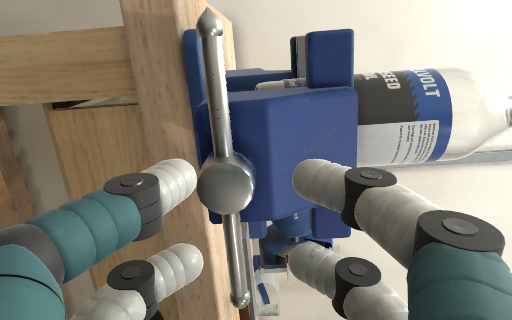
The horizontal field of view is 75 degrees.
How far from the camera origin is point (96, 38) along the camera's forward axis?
33.8 centimetres

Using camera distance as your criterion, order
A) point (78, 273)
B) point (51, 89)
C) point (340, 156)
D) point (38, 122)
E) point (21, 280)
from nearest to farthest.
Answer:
point (21, 280) < point (78, 273) < point (340, 156) < point (51, 89) < point (38, 122)

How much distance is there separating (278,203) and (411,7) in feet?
2.855

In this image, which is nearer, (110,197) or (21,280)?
(21,280)

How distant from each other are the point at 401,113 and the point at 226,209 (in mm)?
151

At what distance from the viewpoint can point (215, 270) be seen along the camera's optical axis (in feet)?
1.259

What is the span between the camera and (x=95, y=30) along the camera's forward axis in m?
0.336

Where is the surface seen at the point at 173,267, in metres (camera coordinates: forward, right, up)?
(0.126, -0.031, -0.040)

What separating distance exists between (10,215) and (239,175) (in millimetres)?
999

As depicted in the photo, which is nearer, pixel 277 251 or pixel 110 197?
pixel 110 197

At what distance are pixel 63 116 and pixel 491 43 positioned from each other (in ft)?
3.335

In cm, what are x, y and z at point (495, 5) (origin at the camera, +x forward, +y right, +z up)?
(85.7, 61.3, 39.5)

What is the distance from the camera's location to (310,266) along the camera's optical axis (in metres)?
0.128

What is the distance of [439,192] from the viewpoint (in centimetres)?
102.7

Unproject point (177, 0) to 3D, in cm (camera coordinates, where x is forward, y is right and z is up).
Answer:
(29.0, -6.8, 13.8)

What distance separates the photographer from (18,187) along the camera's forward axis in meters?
0.939

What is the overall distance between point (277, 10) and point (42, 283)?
2.978 ft

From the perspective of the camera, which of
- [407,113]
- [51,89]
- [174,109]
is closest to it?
[407,113]

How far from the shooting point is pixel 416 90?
0.244 metres

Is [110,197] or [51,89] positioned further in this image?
[51,89]

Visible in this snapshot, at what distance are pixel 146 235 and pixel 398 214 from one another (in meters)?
0.072

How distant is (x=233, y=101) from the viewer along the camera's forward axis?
18.6 cm

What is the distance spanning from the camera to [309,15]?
2.854ft
